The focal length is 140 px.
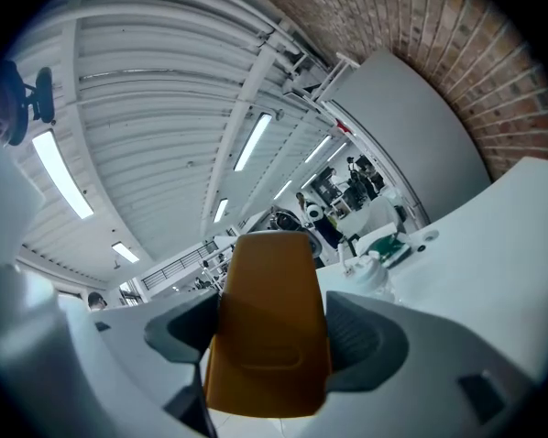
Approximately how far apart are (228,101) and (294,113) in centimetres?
174.6

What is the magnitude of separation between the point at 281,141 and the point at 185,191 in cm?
275.2

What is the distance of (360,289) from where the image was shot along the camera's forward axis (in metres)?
0.216

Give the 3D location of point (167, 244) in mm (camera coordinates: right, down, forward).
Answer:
(-3516, 813, 3866)

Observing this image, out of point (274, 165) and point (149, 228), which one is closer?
point (149, 228)

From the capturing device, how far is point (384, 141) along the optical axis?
0.632m

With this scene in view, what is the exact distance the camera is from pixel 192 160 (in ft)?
7.237

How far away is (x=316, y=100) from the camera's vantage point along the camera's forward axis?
1.219m

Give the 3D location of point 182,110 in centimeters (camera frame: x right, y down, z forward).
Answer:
(-116.9, -141.4, 134.0)

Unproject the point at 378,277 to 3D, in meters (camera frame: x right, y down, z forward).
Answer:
(0.194, 0.106, 0.210)

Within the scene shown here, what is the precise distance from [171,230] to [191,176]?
2.105 meters

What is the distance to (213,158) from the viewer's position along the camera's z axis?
2.522 m

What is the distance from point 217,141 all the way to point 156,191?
58.45 inches

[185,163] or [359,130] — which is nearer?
[359,130]

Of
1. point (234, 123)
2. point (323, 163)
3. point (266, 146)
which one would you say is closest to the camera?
point (234, 123)

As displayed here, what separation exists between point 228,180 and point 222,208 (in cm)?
79.3

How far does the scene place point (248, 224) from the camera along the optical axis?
5.778 m

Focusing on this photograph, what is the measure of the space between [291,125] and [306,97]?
215.1 cm

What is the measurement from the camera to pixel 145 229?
261.1 cm

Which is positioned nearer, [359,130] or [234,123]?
[359,130]

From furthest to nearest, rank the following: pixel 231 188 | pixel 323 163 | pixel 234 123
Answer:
1. pixel 323 163
2. pixel 231 188
3. pixel 234 123

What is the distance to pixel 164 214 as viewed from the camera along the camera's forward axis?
2800mm

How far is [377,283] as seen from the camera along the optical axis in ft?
0.673
